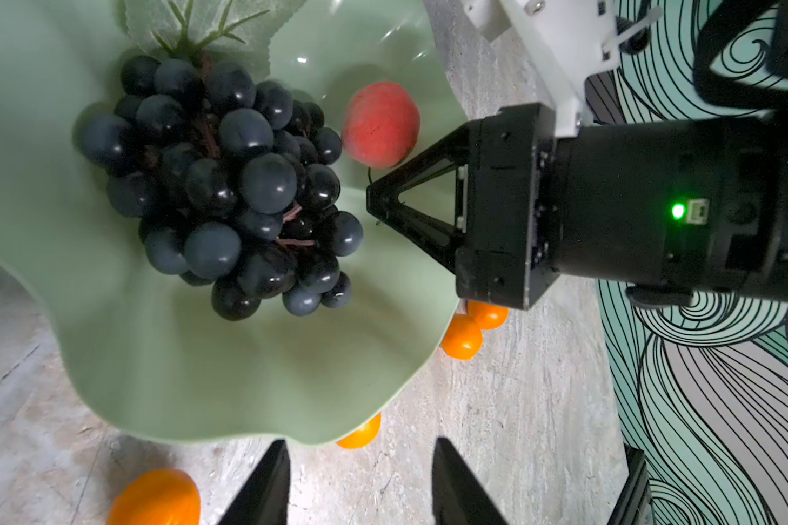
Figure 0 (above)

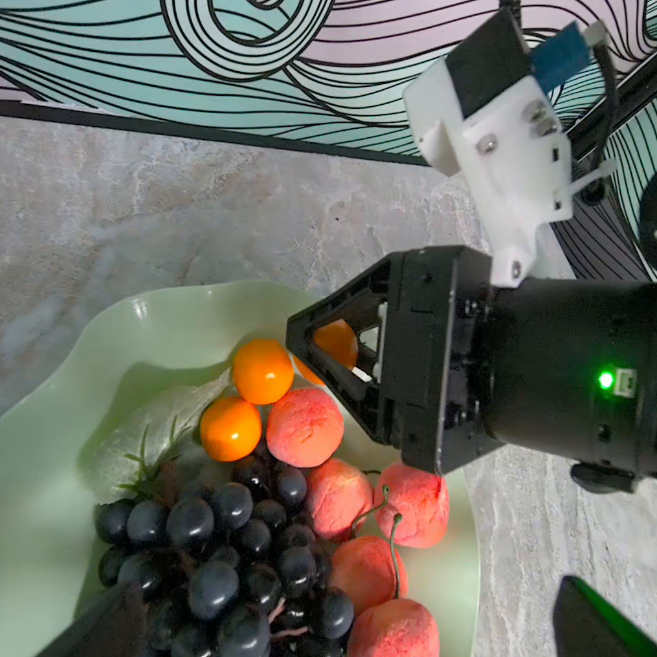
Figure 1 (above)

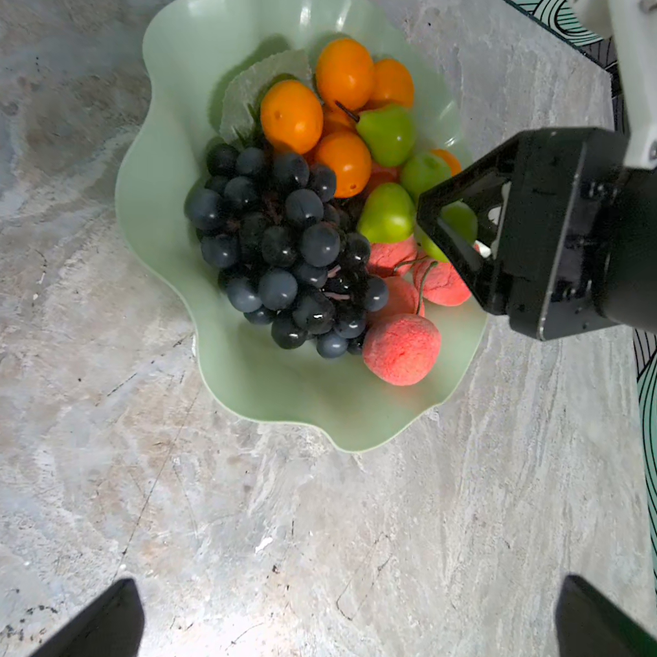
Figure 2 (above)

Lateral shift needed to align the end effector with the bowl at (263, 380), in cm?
4.0 centimeters to the left.
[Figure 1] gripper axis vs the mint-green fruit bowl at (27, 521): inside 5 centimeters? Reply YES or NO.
NO.
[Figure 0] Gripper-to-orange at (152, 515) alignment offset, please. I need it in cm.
7.4 centimeters to the left / 5.2 centimeters down.
